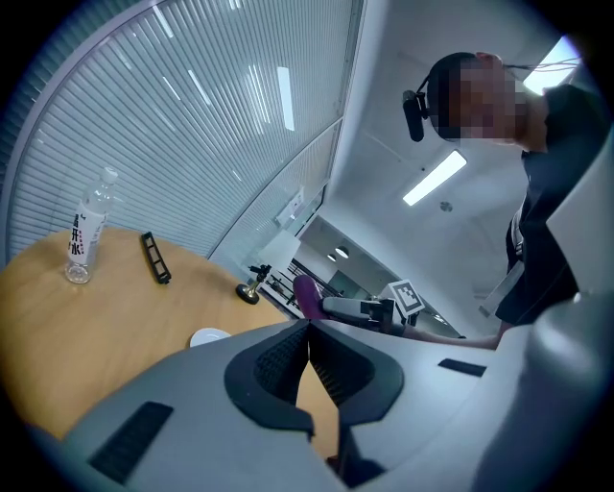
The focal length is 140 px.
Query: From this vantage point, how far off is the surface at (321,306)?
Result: 8.6 inches
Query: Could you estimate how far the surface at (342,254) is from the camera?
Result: 173.4 inches
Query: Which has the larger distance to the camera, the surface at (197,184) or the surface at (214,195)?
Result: The surface at (214,195)
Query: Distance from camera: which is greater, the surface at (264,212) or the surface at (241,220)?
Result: The surface at (264,212)
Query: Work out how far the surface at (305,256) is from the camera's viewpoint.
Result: 177.7 inches
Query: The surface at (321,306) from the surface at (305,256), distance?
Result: 169.3 inches
